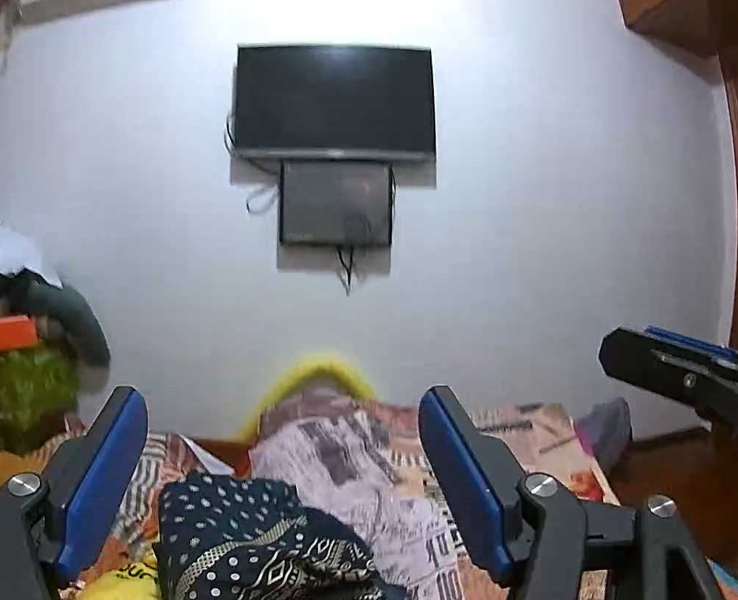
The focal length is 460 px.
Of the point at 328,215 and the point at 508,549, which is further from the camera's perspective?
the point at 328,215

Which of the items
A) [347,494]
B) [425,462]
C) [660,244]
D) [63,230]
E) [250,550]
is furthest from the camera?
[660,244]

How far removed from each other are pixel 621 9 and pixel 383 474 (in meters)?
2.275

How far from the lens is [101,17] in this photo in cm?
140.4

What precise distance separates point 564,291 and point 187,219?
1.522 meters

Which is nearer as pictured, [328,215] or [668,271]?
[328,215]

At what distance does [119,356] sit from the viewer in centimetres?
160.9

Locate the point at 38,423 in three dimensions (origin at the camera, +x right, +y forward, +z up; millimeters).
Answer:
(-1140, 1250, -465)

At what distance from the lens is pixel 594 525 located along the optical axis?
2.96 inches

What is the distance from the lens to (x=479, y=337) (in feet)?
5.757

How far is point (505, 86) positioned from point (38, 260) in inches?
74.63

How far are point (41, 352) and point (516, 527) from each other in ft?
5.521

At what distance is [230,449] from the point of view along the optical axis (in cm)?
104.4

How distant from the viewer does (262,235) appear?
161.2cm

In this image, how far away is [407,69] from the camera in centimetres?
152.2

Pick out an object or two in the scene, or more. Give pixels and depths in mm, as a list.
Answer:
- bed (436, 598): 501 mm
- folded dark patterned garment (274, 567): 357 mm

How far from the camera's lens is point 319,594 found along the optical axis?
377 mm

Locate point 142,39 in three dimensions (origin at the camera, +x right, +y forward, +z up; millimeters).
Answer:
(-873, 1444, 1059)
